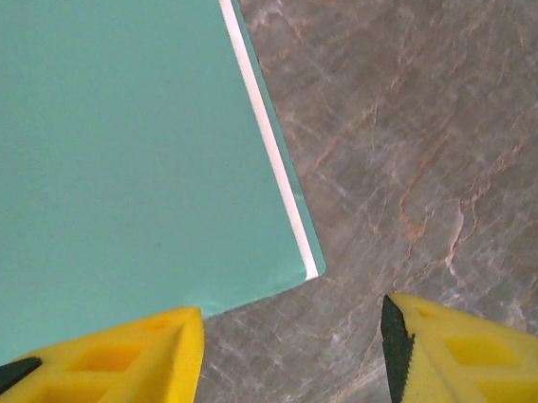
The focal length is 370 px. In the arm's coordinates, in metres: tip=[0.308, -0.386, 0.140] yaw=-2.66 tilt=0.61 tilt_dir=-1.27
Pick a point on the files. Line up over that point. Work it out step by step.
Files: pixel (264, 128)
Where the gripper would land: (268, 267)
Error right in the image ~ -0.002 m
Error up in the image ~ 0.083 m
Image right, in the arm's axes = (cos(yaw), sin(yaw)) = (cos(-2.66), sin(-2.66)) = (-0.886, -0.463)
Image up, in the arm's axes = (-sin(yaw), cos(yaw)) = (0.463, -0.886)
Move = error right * image right + error up * image up = -0.002 * (-0.886, -0.463) + 0.083 * (0.463, -0.886) = (0.040, -0.073) m
New position = tip + move = (0.308, -0.386) + (0.040, -0.073) = (0.348, -0.459) m
Length of the move = sqrt(0.040**2 + (-0.073)**2) = 0.083 m
Lined up before moving (within 0.02 m)? 0.083 >= 0.02, so no
